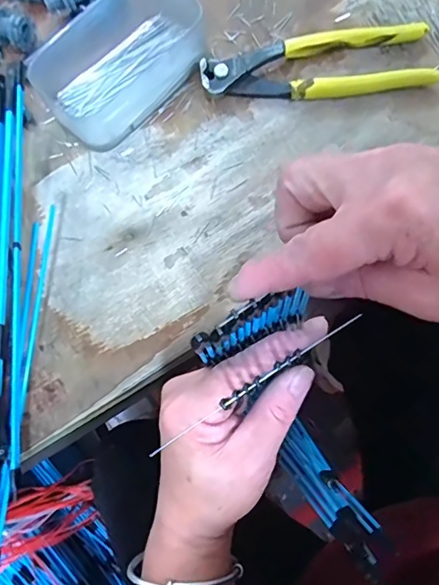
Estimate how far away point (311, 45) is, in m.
0.344
